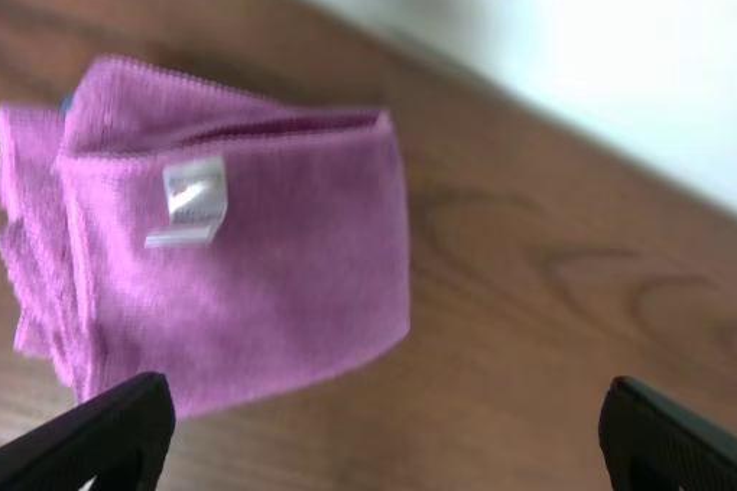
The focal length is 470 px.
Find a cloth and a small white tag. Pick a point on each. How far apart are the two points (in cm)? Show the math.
Cloth: at (252, 312), depth ≈ 17.7 cm
Small white tag: at (194, 179), depth ≈ 15.8 cm
Gap in the image plane ≈ 5.0 cm
Depth gap = 17.7 - 15.8 = 1.9 cm
Total distance = sqrt(gap in the image plane^2 + depth gap^2) = sqrt(5.0^2 + 1.9^2) = 5.3 cm
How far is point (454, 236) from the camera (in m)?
0.334
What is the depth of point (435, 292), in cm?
32.5
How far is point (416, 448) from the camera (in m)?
0.311
